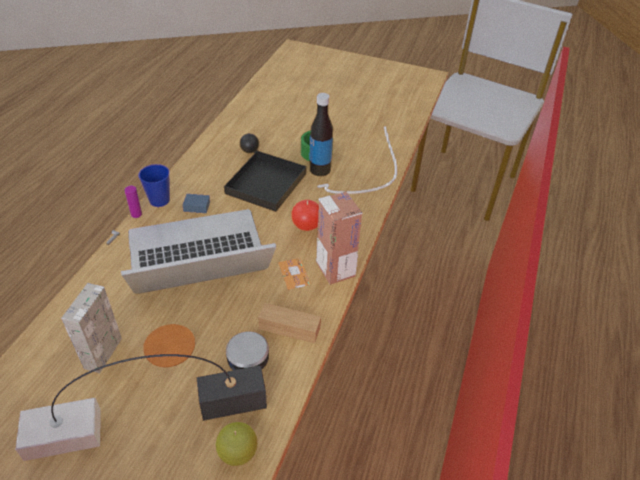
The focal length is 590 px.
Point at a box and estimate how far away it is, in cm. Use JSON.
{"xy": [92, 327], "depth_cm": 109.6}
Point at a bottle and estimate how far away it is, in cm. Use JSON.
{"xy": [321, 138], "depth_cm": 152.9}
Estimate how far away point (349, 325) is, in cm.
232.8
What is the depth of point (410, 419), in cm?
205.0
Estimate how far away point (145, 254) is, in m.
1.374
